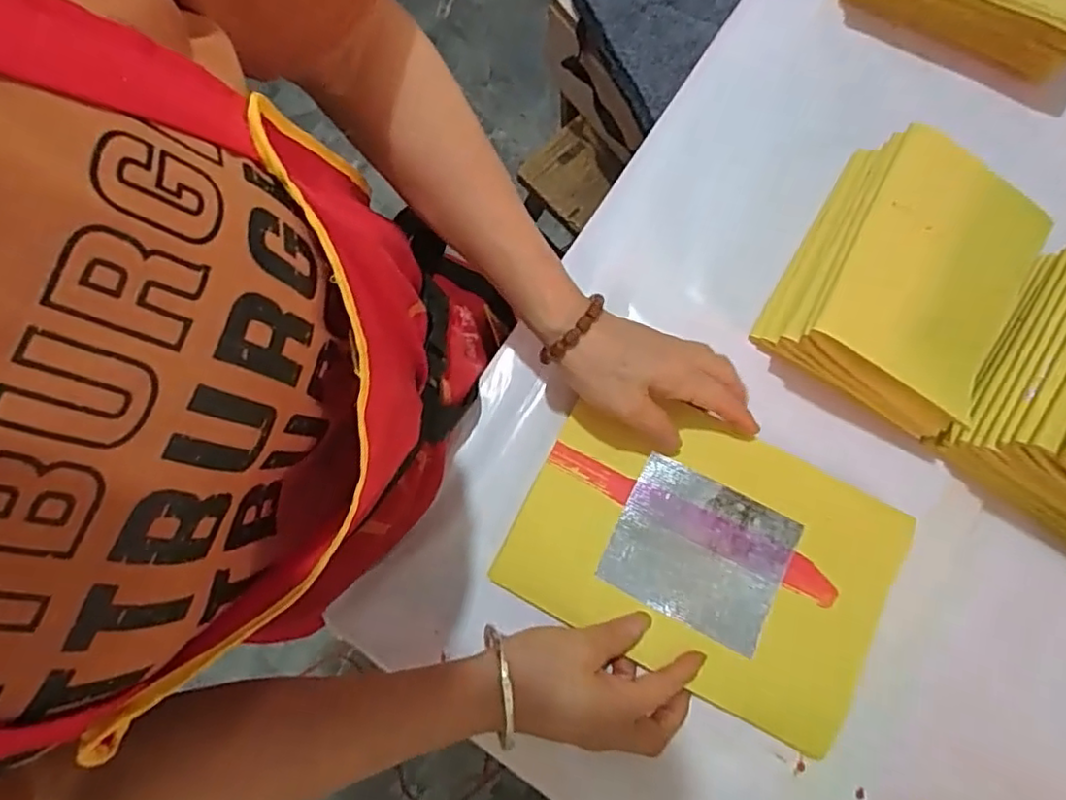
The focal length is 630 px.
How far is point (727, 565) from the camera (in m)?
0.395
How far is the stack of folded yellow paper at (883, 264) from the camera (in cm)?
40.0
